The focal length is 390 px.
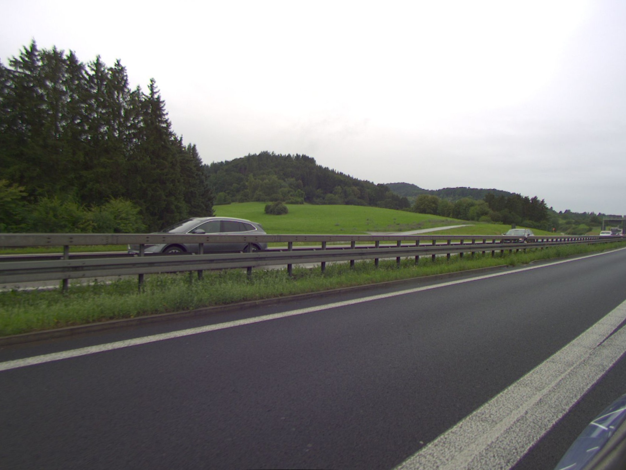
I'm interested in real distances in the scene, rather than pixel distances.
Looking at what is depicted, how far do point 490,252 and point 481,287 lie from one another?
9.50 metres

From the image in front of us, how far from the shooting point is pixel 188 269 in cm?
787

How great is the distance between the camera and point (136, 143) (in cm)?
4358

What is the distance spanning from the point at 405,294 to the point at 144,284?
584 cm

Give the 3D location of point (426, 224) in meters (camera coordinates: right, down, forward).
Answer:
(22.29, -2.00, 78.09)

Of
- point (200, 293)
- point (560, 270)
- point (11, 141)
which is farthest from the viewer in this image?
point (11, 141)

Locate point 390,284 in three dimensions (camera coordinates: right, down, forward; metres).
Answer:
(2.20, 1.35, 11.25)

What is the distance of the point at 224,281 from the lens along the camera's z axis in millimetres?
8685

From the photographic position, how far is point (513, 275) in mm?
13568

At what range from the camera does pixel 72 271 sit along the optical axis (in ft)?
20.7

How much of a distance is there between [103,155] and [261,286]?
40.6 metres

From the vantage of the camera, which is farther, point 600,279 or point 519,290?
point 600,279

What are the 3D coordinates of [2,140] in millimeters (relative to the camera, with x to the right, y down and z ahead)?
(-34665, -10115, 41402)

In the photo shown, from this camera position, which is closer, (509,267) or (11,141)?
(509,267)

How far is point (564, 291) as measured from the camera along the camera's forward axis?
10211 millimetres

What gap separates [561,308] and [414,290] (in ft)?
10.2

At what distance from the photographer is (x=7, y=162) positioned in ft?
129

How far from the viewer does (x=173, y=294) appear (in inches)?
271

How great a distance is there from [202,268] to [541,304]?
709 centimetres

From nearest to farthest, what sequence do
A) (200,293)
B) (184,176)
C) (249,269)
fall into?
(200,293) → (249,269) → (184,176)

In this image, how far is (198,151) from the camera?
249 ft

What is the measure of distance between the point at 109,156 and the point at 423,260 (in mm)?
36876
